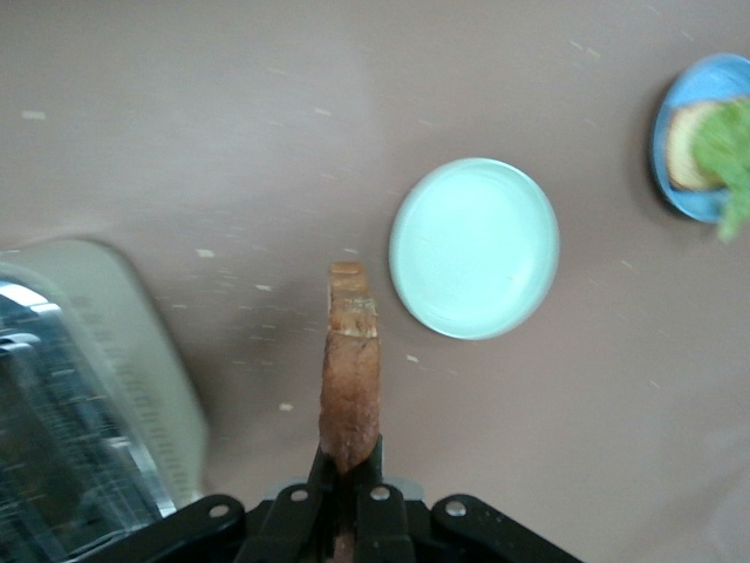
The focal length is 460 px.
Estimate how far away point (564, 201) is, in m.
0.546
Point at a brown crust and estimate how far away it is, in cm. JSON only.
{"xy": [349, 392], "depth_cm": 13.4}
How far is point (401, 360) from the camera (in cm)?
52.3
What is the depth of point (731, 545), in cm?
75.1
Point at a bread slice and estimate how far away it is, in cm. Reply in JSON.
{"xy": [686, 176], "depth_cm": 54.5}
